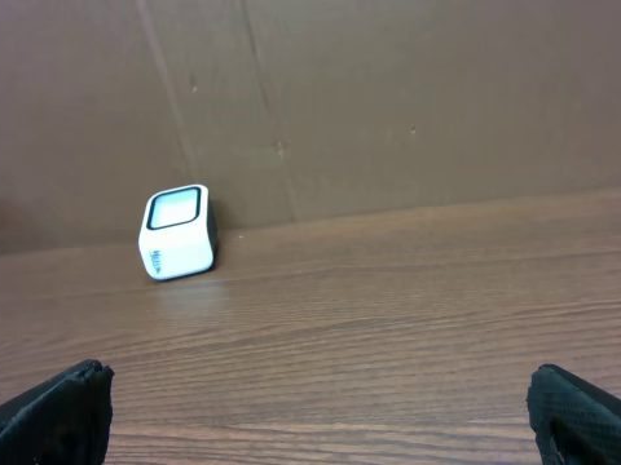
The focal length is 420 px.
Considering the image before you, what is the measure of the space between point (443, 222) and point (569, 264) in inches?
6.76

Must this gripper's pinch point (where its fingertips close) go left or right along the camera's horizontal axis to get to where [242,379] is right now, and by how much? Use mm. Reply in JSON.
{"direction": "left", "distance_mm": 63}

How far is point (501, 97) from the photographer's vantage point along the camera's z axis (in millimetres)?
526

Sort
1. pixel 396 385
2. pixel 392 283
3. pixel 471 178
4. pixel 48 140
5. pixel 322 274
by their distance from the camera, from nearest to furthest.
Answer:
pixel 396 385
pixel 392 283
pixel 322 274
pixel 471 178
pixel 48 140

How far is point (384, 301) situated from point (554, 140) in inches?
13.02

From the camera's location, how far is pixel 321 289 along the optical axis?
18.59 inches

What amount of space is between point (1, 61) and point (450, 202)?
27.29 inches

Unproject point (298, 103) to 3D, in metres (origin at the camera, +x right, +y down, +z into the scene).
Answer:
(-0.016, -0.178, 0.580)

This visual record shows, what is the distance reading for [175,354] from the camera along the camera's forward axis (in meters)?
0.42

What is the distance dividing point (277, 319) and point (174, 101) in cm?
36.7

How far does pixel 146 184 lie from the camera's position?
2.245 ft

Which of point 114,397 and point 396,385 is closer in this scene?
point 396,385

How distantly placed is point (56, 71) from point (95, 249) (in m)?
0.28

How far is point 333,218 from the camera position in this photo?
25.25 inches

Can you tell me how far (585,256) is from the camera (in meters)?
0.42

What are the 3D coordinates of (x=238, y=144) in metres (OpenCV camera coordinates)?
(-0.105, -0.131, 0.624)

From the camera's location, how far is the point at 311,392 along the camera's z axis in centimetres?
34.1

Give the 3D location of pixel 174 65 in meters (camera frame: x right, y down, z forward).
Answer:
(-0.188, -0.232, 0.587)

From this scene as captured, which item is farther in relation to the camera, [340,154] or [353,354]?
[340,154]

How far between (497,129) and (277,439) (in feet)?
1.52

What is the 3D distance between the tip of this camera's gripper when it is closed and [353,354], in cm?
28.6

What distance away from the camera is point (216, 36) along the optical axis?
559 mm

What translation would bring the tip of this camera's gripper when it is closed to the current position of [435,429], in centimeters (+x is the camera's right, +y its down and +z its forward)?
(8.2, 10.2, 19.1)

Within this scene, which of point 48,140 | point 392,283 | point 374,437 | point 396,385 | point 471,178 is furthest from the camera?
point 48,140

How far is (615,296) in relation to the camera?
362 millimetres

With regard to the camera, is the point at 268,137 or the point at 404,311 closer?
the point at 404,311

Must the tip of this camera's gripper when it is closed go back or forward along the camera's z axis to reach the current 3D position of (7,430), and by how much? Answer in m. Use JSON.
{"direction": "back", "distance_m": 0.027}
